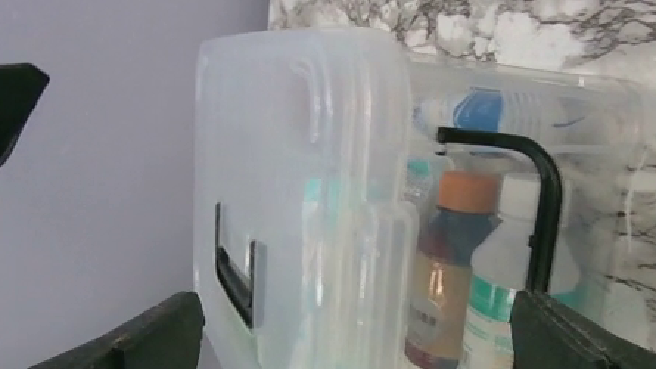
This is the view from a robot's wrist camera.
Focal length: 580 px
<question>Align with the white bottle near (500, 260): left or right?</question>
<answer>Horizontally, the white bottle near (500, 260) is offset from the gripper to the right.</answer>
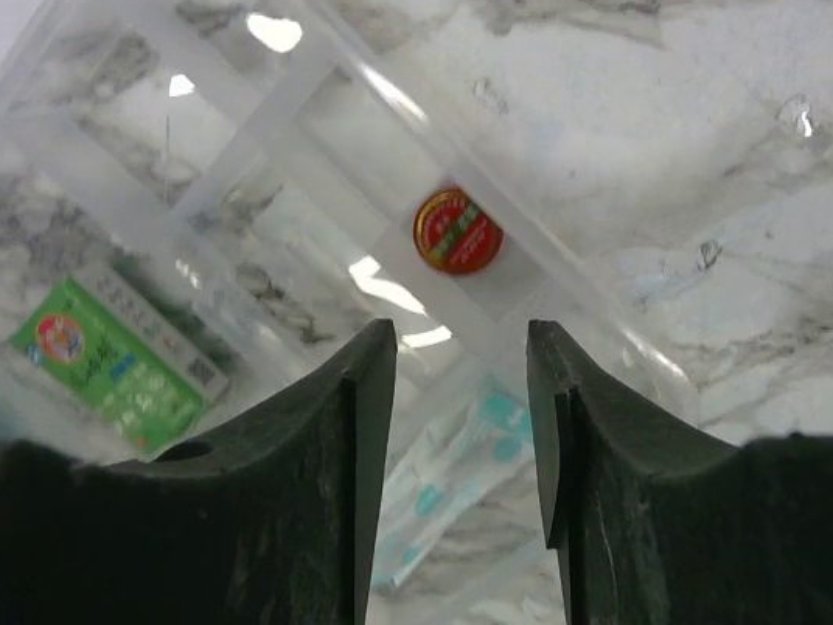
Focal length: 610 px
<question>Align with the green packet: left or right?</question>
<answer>Horizontally, the green packet is offset from the gripper to the left.</answer>
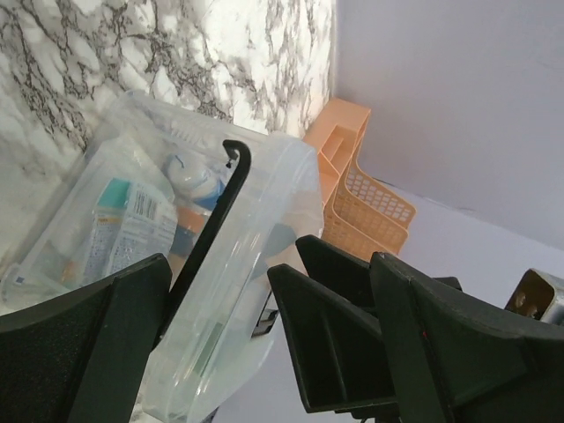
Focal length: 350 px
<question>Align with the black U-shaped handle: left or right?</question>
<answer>Horizontally, the black U-shaped handle is offset from the gripper to the left.</answer>
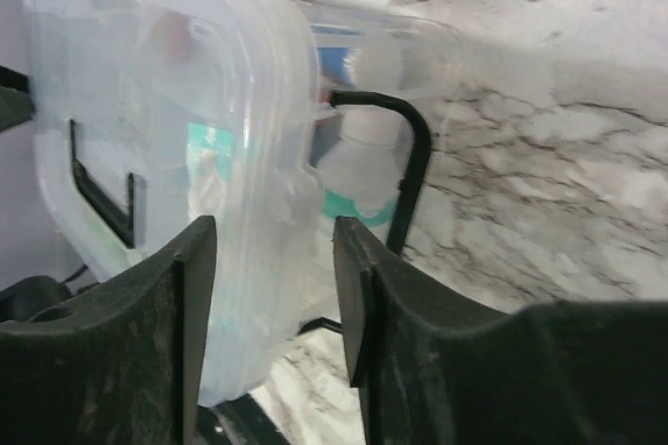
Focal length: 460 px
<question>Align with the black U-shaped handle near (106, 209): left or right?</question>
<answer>Horizontally, the black U-shaped handle near (106, 209) is offset from the gripper to the left.</answer>
